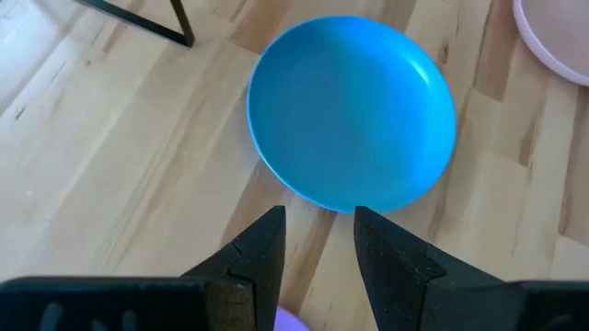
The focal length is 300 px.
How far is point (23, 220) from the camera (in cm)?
24.4
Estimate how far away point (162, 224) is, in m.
0.26
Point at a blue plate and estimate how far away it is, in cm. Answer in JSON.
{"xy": [352, 115], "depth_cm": 30.2}
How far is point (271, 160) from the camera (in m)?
0.26
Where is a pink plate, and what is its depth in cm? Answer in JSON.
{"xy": [550, 19], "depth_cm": 38.0}
